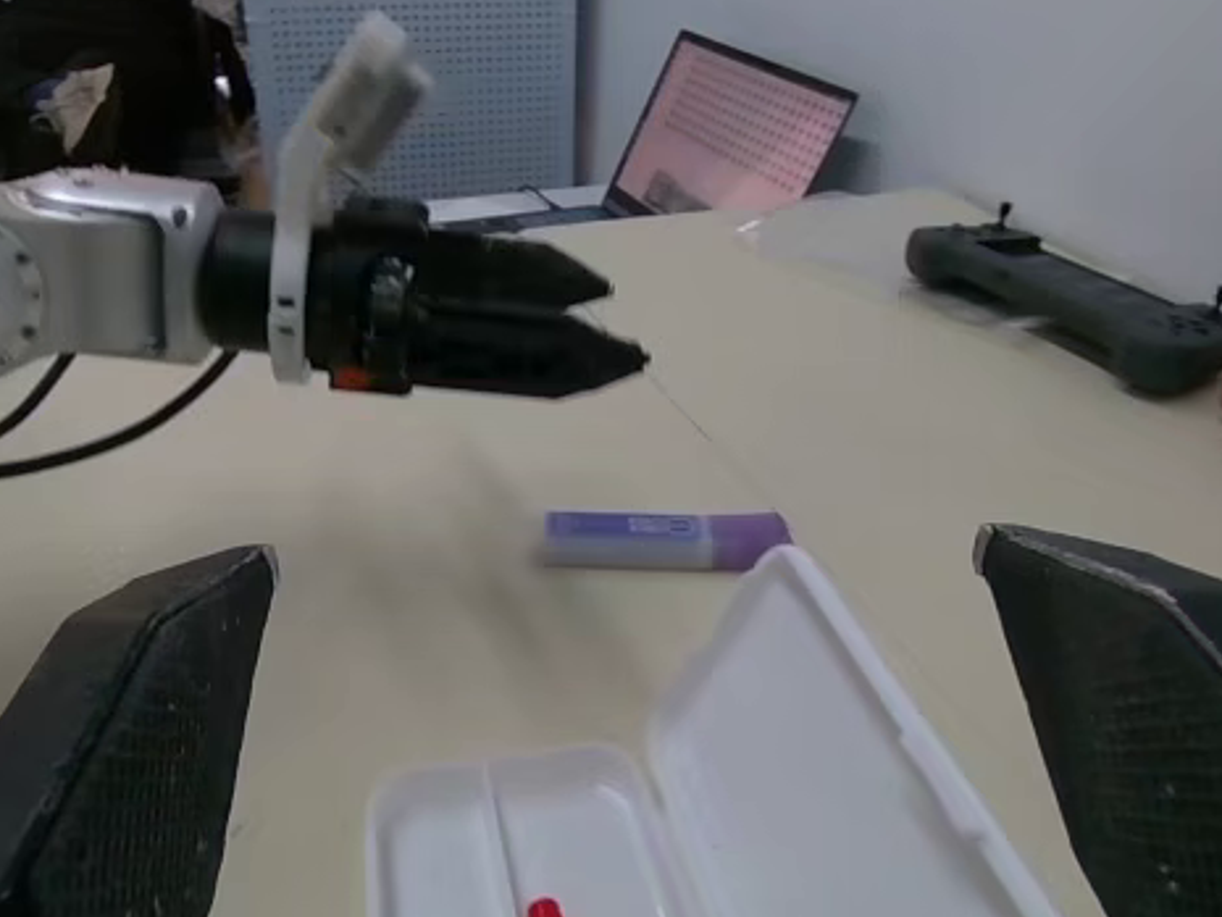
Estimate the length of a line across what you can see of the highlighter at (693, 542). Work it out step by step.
Real span ≈ 10.1 cm
Endpoints: (542, 541), (781, 544)
Apparent span = √((781 - 542)² + (544 - 541)²) = 239 px
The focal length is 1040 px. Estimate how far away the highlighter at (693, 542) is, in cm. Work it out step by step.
Distance from the camera = focal length × real span / apparent span = 1040 × 10.1 / 239 = 43.9 cm
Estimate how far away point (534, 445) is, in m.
0.525
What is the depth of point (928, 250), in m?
0.715
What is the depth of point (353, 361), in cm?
33.7
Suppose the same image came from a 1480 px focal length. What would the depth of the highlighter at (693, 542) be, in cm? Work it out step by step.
Distance from the camera = focal length × real span / apparent span = 1480 × 10.1 / 239 = 62.5 cm
